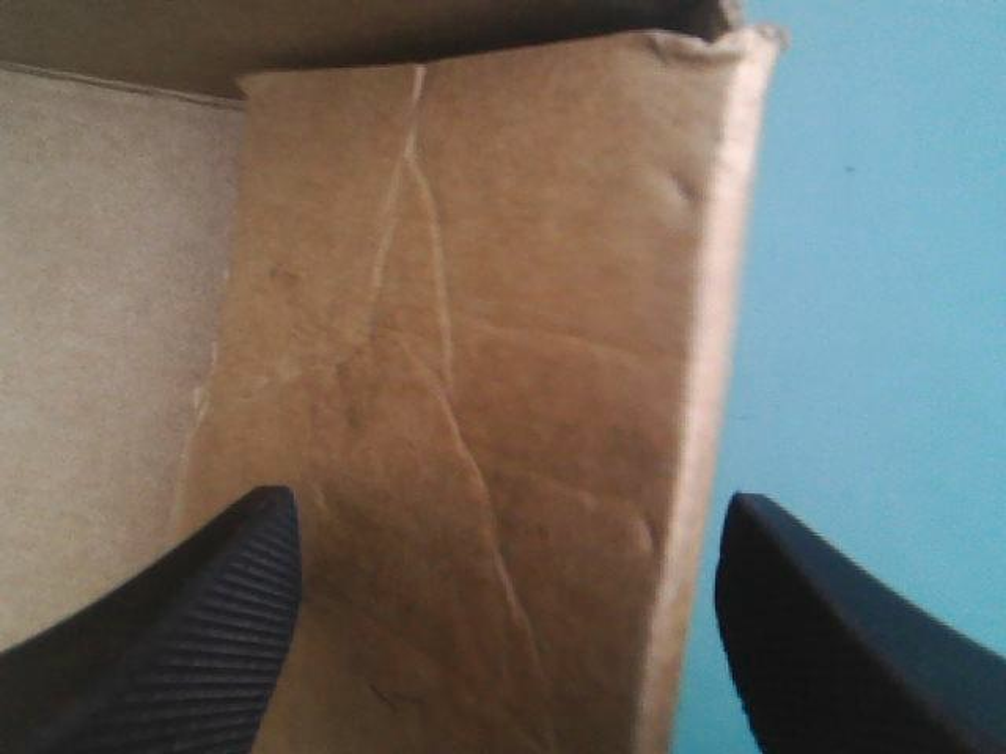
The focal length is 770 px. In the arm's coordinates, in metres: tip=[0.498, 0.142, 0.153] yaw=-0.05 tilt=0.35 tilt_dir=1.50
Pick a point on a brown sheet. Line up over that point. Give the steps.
Brown sheet: pixel (477, 314)
Spot straight below the gripper: (510, 544)
Offset right in the picture ≈ -0.006 m
Offset up in the picture ≈ 0.036 m
Picture right, in the arm's axes = (cos(yaw), sin(yaw)) = (cos(-0.05), sin(-0.05)) = (0.999, -0.050)
Picture up, in the arm's axes = (-sin(yaw), cos(yaw)) = (0.050, 0.999)
Move = offset right × picture right + offset up × picture up = -0.006 × (0.999, -0.050) + 0.036 × (0.050, 0.999) = (-0.004, 0.036) m
Goal = tip + move = (0.498, 0.142) + (-0.004, 0.036) = (0.494, 0.178) m
Distance to move = √((-0.004)² + 0.036²) = 0.036 m
Lined up before moving (within 0.02 m)? 0.036 ≥ 0.02, so no
